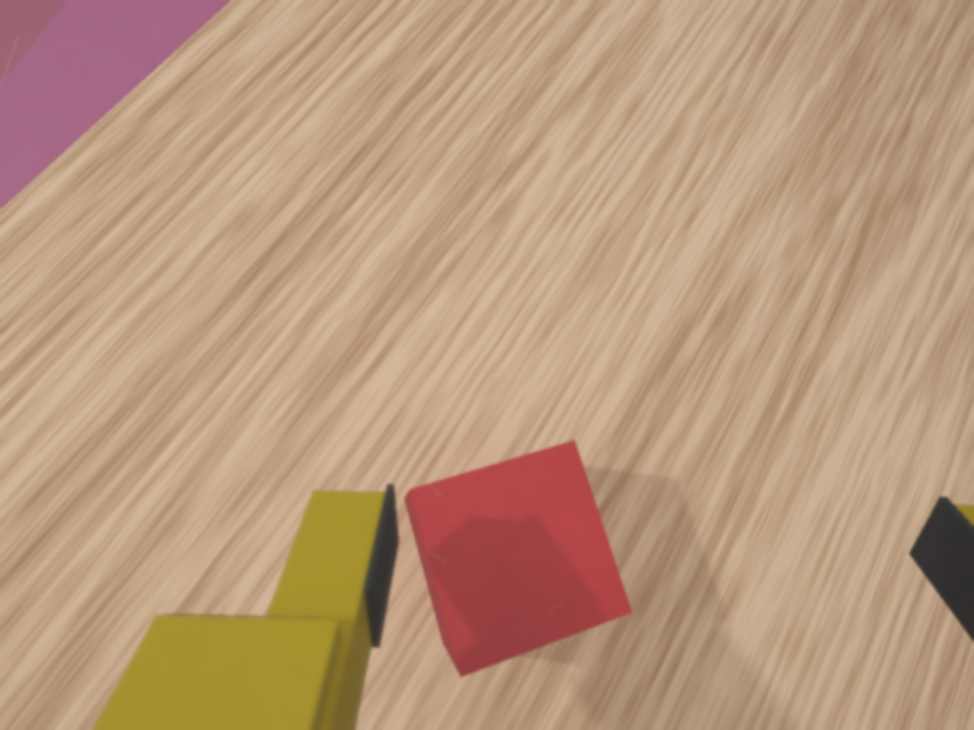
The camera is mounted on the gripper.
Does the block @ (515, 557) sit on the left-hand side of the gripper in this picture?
yes

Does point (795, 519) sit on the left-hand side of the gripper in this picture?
no

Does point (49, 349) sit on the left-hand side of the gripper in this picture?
yes

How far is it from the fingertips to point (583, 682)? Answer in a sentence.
The gap is 0.075 m.

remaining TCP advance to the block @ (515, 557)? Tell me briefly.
Approx. 0.012 m.

